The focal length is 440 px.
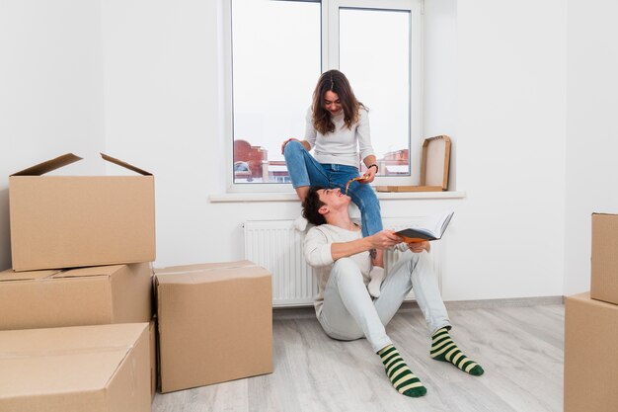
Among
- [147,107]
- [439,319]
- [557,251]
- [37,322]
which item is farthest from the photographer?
[557,251]

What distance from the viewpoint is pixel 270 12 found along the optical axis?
253cm

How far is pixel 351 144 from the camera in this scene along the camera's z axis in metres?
2.24

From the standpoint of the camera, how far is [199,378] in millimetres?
1505

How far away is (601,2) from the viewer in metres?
2.21

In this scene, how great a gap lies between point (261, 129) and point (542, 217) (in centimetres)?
168

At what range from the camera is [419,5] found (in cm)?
267

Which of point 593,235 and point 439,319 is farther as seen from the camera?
point 439,319

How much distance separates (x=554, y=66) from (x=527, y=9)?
1.16 feet

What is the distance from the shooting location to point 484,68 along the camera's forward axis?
244 cm

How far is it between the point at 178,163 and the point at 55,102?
2.35 feet

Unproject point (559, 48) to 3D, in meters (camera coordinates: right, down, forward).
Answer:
(1.41, -0.89, 2.49)

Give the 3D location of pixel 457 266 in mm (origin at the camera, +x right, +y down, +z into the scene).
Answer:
(819, 332, 2428)

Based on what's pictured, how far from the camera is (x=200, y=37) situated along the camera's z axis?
2.17m

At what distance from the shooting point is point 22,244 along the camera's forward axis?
41.4 inches

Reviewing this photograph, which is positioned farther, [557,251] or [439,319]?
[557,251]

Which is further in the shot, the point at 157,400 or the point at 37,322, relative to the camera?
the point at 157,400

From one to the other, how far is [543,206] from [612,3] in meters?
1.06

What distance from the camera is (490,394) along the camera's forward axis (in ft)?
4.66

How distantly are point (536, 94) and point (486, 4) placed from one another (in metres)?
0.57

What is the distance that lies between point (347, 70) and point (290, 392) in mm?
1850

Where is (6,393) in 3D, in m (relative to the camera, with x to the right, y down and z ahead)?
(-0.44, 0.27, 0.64)

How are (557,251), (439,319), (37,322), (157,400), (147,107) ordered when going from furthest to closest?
1. (557,251)
2. (147,107)
3. (439,319)
4. (157,400)
5. (37,322)
